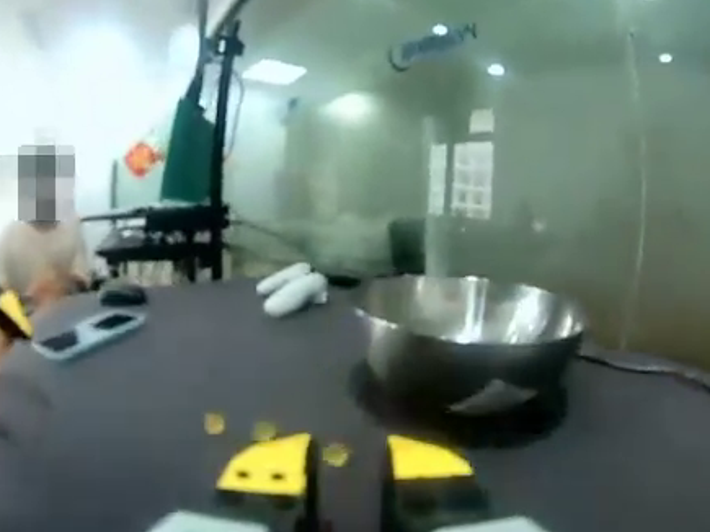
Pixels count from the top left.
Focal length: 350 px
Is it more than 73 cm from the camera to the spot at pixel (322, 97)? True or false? True.
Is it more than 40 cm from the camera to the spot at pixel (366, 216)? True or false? True.
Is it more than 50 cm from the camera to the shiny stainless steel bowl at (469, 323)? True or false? False.
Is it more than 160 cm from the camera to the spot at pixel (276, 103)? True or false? False.
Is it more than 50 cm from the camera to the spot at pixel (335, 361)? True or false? False.
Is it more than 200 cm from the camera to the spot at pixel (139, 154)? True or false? True.
